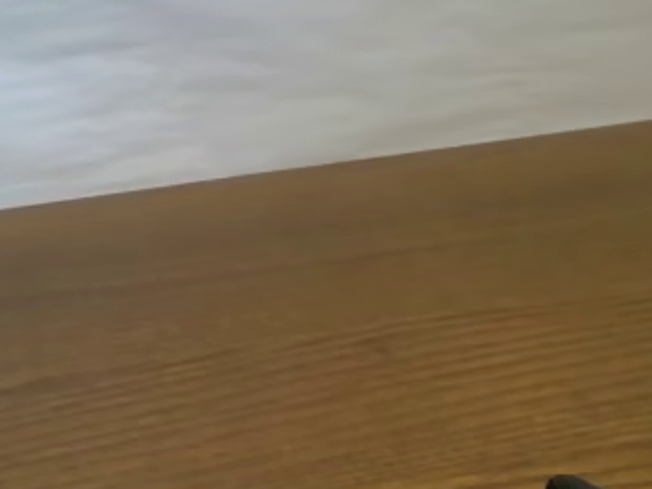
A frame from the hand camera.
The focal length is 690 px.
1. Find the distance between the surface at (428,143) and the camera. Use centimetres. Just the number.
68.5
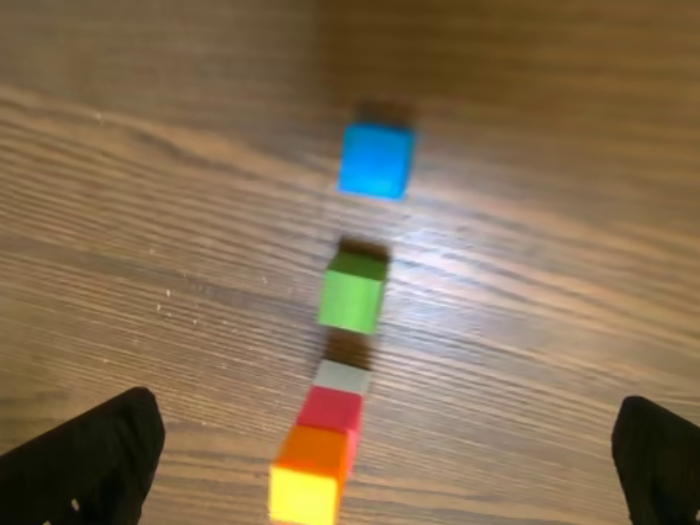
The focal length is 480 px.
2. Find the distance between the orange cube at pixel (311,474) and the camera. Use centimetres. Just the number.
18.3
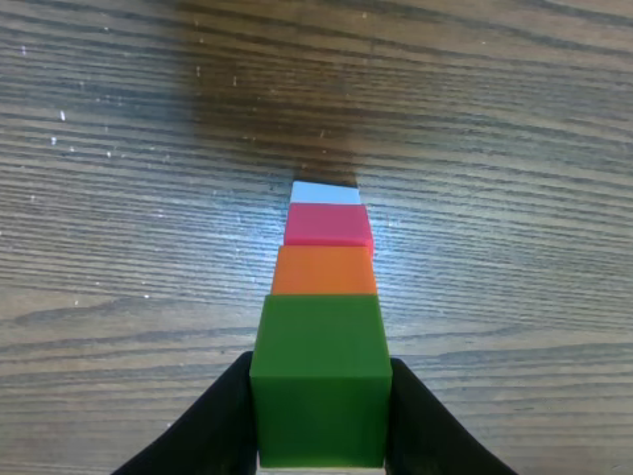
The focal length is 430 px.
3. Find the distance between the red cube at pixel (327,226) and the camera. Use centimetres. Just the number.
12.5
